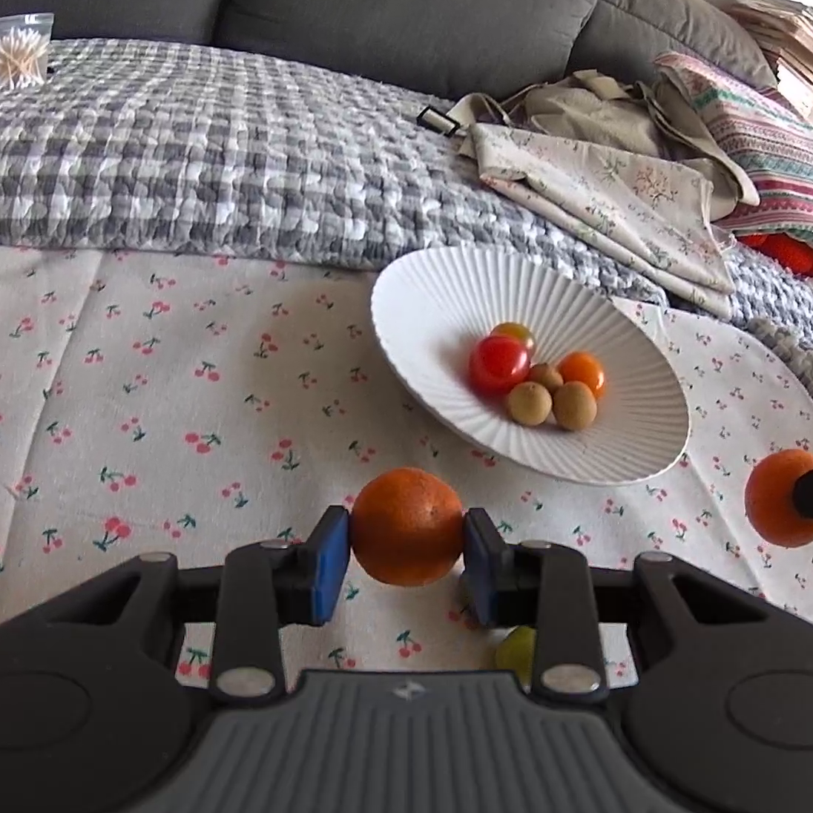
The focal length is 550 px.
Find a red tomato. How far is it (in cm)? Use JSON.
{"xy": [498, 361], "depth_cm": 32.4}
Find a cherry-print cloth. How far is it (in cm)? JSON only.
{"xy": [33, 421], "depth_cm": 23.1}
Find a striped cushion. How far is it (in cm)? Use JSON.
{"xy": [812, 200], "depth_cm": 58.4}
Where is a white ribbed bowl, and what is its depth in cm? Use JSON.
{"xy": [437, 300], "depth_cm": 36.5}
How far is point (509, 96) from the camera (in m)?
0.788
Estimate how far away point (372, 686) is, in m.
0.062
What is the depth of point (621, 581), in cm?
9.3
